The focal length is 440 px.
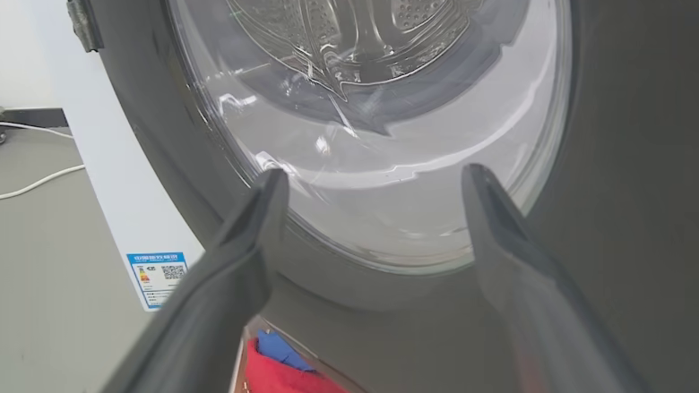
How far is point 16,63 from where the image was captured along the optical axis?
101.0cm

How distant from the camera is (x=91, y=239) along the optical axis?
821 millimetres

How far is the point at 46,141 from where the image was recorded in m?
1.072

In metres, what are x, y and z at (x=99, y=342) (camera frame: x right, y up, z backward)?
(-0.344, -0.200, -0.659)

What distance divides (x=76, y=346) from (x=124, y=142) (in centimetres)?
34.5

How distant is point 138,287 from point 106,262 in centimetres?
19.2

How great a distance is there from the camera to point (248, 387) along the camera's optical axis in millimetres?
475

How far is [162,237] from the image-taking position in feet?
1.868

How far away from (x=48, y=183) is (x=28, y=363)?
0.437m

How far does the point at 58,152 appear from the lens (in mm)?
1036

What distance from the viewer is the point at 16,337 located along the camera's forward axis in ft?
2.209

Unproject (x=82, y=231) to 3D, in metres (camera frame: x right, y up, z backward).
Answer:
(-0.474, -0.060, -0.837)

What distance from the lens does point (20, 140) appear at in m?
1.078

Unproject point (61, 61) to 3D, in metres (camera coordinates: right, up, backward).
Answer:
(-0.268, 0.126, -0.419)

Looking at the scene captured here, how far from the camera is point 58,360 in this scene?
0.643 meters
